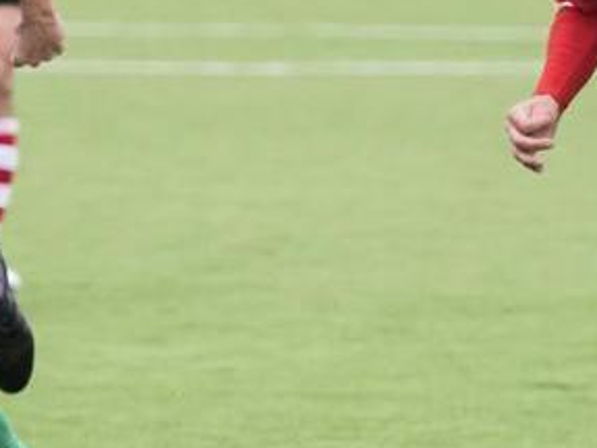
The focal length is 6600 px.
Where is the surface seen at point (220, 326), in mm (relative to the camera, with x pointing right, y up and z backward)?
(-265, -350, -22486)

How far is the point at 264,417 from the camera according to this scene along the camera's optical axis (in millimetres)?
19221

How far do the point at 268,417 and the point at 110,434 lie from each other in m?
0.62

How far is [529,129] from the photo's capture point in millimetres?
13187

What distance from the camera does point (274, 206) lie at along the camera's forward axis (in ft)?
94.0

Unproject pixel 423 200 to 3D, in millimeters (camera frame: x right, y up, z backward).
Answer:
(550, 104, -28906)

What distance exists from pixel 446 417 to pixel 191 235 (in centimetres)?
788

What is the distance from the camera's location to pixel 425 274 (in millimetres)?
24751

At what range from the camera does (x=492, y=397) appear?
19.8 meters

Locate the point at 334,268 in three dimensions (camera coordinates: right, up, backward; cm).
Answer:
(14, -17, -2506)

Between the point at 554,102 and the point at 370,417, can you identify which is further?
the point at 370,417

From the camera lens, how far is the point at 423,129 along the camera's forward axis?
3434 centimetres

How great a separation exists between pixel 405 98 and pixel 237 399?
17464 mm

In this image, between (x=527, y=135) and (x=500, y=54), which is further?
(x=500, y=54)

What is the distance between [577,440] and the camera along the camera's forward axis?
723 inches

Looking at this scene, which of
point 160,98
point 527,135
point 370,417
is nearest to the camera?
point 527,135

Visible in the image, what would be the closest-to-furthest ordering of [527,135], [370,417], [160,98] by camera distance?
[527,135], [370,417], [160,98]

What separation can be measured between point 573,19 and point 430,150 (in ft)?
61.4

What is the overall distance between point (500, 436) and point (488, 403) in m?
1.03

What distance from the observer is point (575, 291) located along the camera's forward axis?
938 inches

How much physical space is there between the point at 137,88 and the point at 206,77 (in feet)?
3.43

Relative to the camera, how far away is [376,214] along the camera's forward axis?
1104 inches

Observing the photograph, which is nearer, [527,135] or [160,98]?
[527,135]
